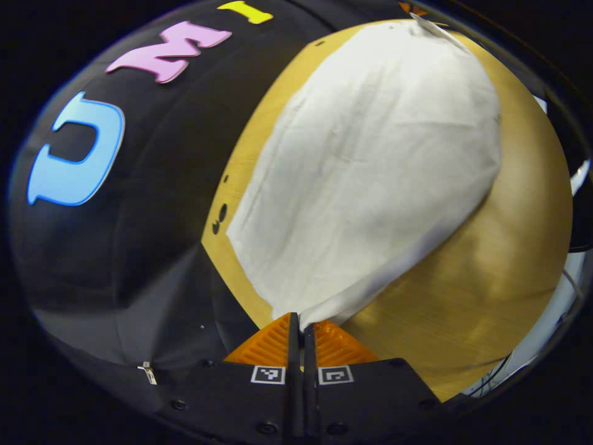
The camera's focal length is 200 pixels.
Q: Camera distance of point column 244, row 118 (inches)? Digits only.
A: 22.6
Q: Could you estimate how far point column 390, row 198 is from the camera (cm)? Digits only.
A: 17.6
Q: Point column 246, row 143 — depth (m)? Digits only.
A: 0.552
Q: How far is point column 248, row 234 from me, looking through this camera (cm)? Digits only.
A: 37.7
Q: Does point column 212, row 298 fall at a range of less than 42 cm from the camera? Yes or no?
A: no
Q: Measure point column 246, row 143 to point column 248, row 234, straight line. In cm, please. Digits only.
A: 35.7
